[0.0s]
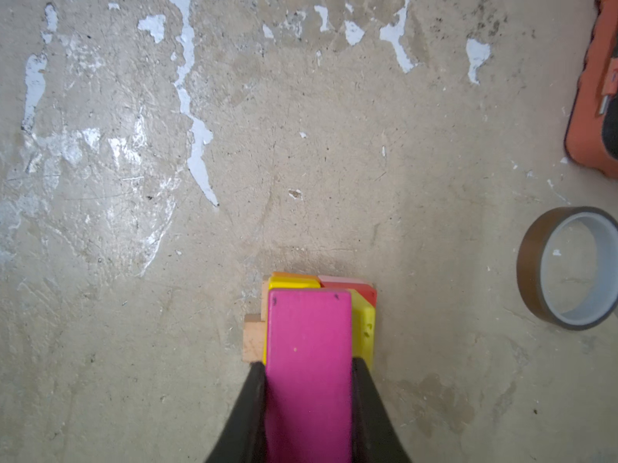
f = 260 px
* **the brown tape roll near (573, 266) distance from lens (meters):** 0.229
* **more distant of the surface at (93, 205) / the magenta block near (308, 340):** surface at (93, 205)
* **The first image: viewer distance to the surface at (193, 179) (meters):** 0.166
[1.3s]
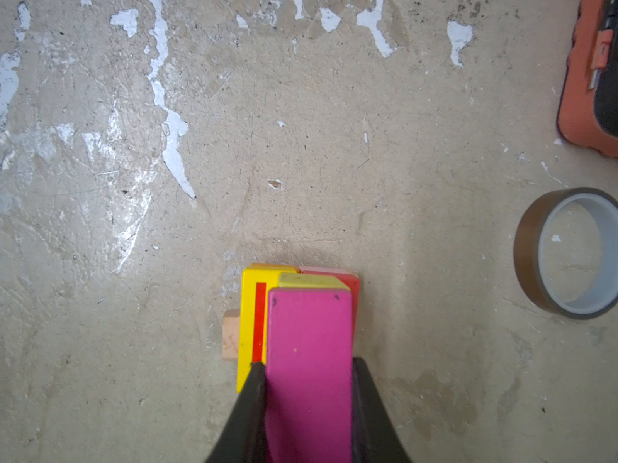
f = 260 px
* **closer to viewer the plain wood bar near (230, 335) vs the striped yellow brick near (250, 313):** striped yellow brick
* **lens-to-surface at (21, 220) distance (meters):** 0.149
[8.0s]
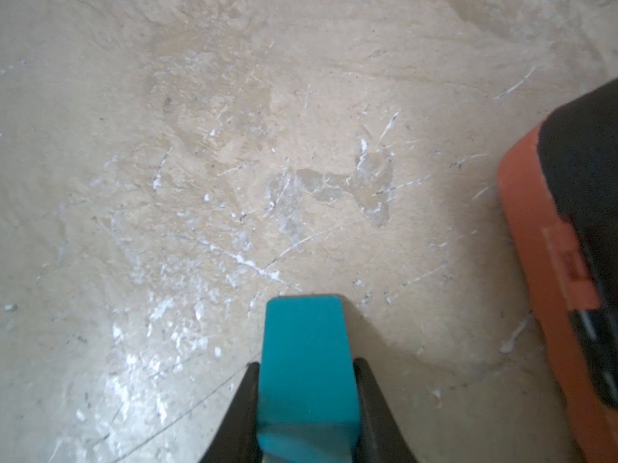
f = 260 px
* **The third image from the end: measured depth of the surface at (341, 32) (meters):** 0.179
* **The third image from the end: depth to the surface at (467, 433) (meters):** 0.218
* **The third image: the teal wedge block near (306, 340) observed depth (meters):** 0.089
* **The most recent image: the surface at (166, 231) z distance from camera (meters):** 0.107
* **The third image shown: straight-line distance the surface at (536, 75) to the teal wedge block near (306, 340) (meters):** 0.157
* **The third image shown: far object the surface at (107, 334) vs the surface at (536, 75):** surface at (536, 75)
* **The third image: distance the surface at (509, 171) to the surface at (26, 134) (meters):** 0.204
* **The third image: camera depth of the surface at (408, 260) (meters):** 0.111
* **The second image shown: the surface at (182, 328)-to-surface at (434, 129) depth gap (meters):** 0.028
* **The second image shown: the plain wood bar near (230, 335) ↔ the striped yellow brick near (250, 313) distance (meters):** 0.037
